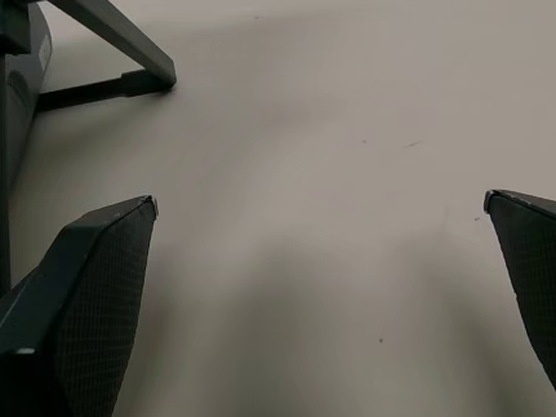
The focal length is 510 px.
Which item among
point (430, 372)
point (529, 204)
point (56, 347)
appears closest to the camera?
point (56, 347)

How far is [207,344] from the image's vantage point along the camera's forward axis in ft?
0.435

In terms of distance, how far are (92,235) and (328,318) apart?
7.6 cm

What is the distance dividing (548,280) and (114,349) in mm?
69

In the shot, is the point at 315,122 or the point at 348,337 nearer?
the point at 348,337

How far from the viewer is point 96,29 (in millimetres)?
146

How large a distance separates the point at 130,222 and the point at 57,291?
25 millimetres

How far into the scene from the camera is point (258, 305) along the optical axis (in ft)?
0.455

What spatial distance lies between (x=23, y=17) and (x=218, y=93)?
0.095m

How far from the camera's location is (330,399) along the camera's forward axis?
0.123 meters

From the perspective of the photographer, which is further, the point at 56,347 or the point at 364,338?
the point at 364,338

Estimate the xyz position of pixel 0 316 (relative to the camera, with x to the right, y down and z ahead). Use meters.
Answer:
(-0.035, 0.014, 0.065)

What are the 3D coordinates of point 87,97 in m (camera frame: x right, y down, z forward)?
(-0.082, -0.048, 0.213)

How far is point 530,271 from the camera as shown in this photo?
0.294ft

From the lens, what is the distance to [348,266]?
5.64 inches

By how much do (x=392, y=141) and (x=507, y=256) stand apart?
0.076 metres

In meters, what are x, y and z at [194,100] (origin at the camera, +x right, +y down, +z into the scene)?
(-0.034, -0.044, 0.201)

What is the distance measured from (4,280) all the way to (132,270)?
2.9 cm

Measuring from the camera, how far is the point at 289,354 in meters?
0.131

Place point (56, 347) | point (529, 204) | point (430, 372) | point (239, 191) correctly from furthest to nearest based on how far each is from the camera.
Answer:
point (239, 191) > point (430, 372) > point (529, 204) > point (56, 347)

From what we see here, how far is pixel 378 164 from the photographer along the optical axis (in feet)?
0.538

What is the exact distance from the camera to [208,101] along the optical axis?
0.199 metres

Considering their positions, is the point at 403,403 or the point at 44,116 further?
the point at 44,116
